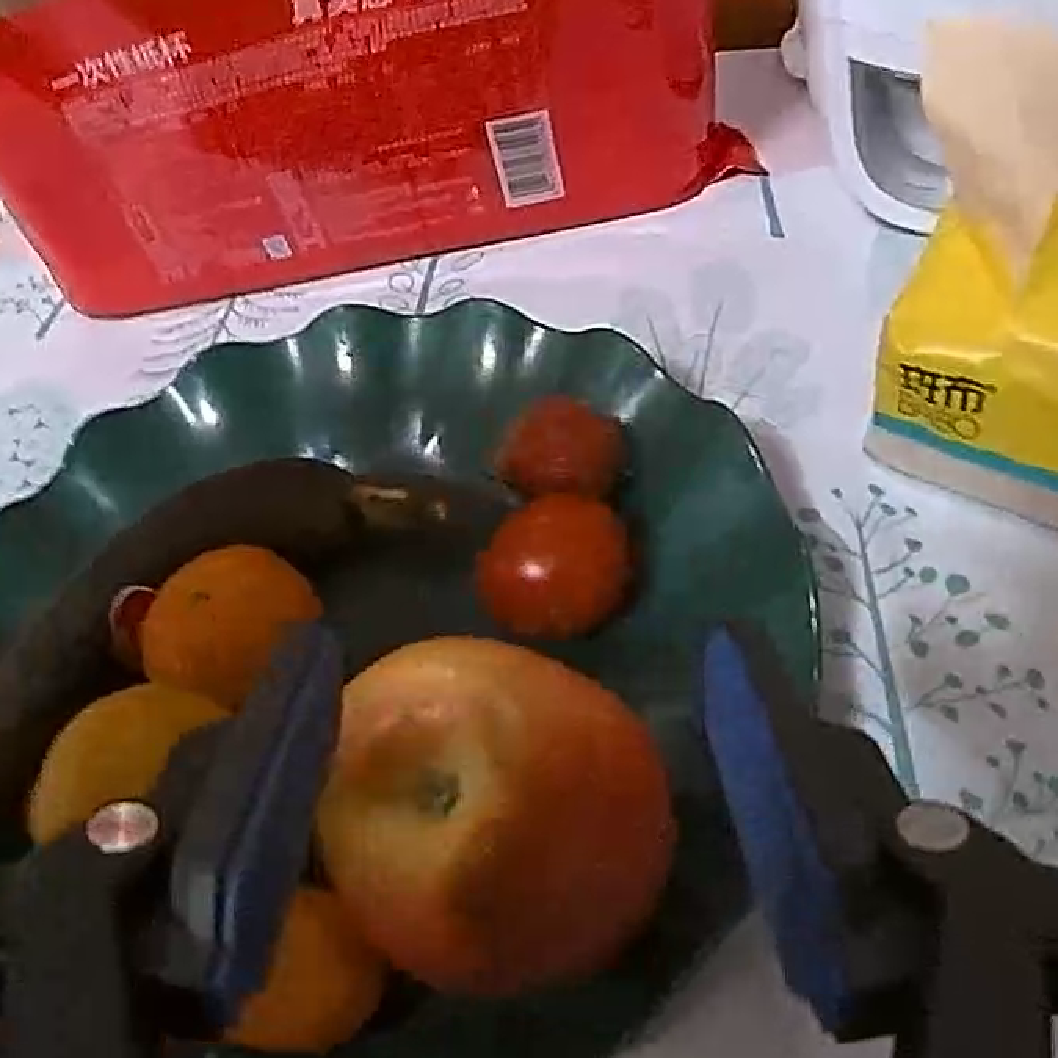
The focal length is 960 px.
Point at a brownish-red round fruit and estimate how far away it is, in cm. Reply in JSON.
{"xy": [558, 561], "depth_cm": 21.9}
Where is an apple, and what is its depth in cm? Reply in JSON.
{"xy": [497, 823], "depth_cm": 14.3}
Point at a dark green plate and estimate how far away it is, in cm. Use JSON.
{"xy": [375, 392], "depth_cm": 29.8}
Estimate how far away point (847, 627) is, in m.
0.221
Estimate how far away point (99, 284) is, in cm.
36.9
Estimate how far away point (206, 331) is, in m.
0.367
